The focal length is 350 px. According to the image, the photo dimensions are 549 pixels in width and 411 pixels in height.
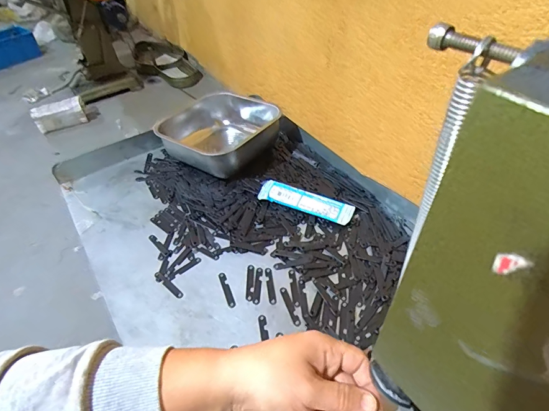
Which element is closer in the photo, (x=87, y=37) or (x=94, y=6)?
(x=94, y=6)

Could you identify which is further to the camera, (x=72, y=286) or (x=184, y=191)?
(x=72, y=286)

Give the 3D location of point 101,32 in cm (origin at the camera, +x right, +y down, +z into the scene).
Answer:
(-105.4, -105.4, 213.4)

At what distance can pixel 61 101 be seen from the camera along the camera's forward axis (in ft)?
6.869

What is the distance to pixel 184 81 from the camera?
245.2cm

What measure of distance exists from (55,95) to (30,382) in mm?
2353

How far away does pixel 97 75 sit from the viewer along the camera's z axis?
2.281 meters

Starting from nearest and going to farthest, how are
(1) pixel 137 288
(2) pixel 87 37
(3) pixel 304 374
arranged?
(3) pixel 304 374
(1) pixel 137 288
(2) pixel 87 37

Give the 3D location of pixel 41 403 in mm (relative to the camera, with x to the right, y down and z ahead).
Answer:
(-166, 142, 250)

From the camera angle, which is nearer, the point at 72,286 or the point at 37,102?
the point at 72,286

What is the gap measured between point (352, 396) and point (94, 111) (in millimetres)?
2353

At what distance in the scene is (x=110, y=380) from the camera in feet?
0.869

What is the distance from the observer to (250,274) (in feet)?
1.469

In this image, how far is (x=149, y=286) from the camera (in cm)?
43.8

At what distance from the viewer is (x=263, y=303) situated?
0.423m

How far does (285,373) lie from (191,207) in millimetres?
330

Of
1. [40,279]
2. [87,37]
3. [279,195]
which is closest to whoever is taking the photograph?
[279,195]

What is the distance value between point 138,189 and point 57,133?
1.894 meters

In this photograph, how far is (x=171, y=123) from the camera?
2.036ft

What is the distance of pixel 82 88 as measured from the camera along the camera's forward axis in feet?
7.275

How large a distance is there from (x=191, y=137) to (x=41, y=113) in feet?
6.752

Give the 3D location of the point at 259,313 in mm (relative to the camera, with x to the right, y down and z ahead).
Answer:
(-18, 128, 413)

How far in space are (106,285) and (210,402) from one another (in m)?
0.247
